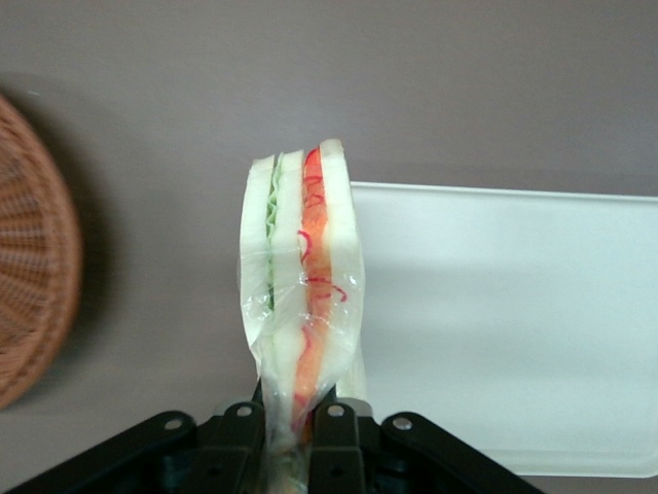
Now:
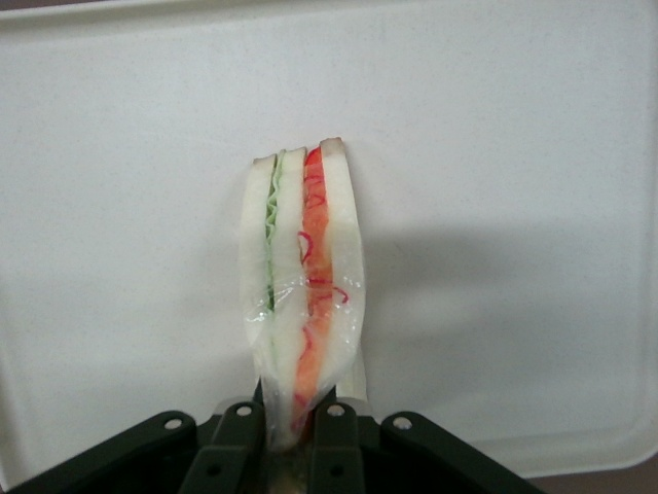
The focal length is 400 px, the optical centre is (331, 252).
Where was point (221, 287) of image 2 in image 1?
[431, 338]
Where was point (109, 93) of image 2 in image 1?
[396, 223]
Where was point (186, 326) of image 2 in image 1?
[405, 358]
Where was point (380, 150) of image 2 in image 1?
[537, 276]
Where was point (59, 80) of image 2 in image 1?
[370, 212]
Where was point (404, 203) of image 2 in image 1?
[544, 306]
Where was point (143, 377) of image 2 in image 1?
[371, 385]
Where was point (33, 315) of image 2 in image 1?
hidden
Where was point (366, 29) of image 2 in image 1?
[542, 211]
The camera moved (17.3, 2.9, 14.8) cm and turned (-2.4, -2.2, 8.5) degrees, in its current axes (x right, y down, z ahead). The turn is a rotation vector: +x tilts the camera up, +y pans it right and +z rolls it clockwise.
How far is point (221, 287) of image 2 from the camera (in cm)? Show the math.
Match in image 1: (431, 338)
Lens distortion: small
With the camera's turn undone = (431, 338) rotated by (2.4, 2.2, -8.5) degrees = (457, 305)
Disparity in x = 457 − 221 = 236 px
Pixels from centre = 457 − 331 = 126 px
Depth = (focal length × move right − pixels from centre × move ahead) ÷ disparity = (400 × 17.3 − 126 × 14.8) ÷ 236 = (6920 − 1864.8) ÷ 236 = 5055.2 ÷ 236 = 21.4 cm
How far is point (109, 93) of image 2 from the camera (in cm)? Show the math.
Match in image 1: (396, 223)
Lens distortion: small
With the camera's turn undone = (396, 223) rotated by (2.4, 2.2, -8.5) degrees = (406, 195)
Disparity in x = 406 − 109 = 297 px
Pixels from centre = 406 − 331 = 75 px
Depth = (focal length × move right − pixels from centre × move ahead) ÷ disparity = (400 × 17.3 − 75 × 14.8) ÷ 297 = (6920 − 1110) ÷ 297 = 5810 ÷ 297 = 19.6 cm
